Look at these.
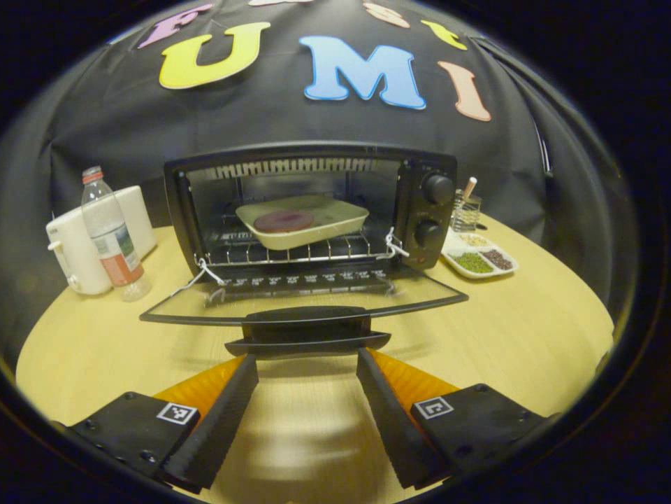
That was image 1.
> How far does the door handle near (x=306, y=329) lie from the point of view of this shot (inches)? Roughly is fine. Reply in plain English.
About 5 inches from the camera.
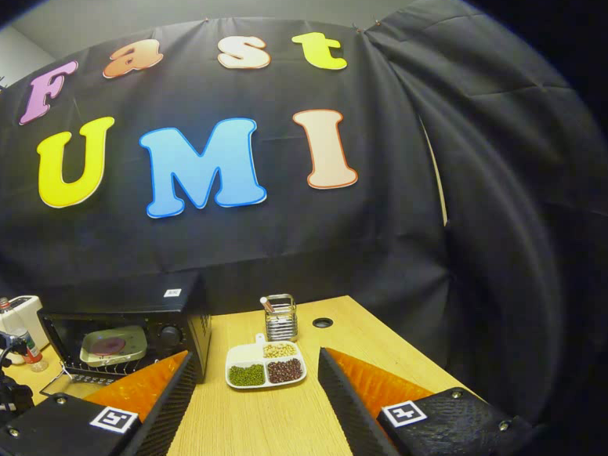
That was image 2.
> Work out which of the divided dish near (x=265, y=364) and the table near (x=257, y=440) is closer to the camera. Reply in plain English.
Should be the table.
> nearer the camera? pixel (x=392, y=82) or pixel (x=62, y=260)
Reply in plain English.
Pretty sure it's pixel (x=62, y=260).
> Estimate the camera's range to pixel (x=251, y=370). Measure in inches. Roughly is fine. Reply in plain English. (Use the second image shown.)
Pixel (x=251, y=370) sits about 16 inches away.
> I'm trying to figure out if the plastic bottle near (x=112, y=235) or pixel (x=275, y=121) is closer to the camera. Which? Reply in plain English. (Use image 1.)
Should be the plastic bottle near (x=112, y=235).
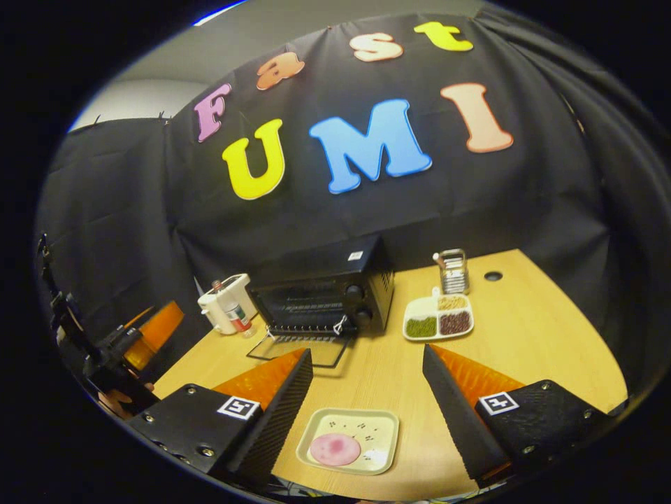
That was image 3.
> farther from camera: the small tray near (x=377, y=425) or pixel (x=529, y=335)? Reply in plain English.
Pixel (x=529, y=335) sits farther back.
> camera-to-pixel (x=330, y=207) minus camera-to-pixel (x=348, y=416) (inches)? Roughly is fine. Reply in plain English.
Roughly 16 inches farther from the camera.
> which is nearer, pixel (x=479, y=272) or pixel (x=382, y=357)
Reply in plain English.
Pretty sure it's pixel (x=382, y=357).
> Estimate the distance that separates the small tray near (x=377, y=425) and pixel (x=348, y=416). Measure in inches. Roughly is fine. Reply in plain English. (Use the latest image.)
~2 inches
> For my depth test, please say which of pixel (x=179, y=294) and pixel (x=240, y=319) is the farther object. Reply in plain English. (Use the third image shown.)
That would be pixel (x=179, y=294).
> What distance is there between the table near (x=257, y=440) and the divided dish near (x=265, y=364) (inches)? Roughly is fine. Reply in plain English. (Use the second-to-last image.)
Around 8 inches, point to point.
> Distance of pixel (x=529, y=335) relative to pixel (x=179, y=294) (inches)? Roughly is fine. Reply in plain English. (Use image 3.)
Roughly 49 inches in a straight line.
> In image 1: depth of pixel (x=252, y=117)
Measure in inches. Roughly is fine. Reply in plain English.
17 inches or so.
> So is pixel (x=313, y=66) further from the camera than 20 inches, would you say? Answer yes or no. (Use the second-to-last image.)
Yes.
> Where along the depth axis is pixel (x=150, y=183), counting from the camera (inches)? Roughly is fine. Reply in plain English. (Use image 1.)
Looks like 17 inches.
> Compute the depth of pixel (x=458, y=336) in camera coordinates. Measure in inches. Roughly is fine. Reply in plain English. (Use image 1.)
Maybe 8 inches.
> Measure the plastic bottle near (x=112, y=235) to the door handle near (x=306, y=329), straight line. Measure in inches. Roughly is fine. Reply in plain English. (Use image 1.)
Approximately 12 inches.
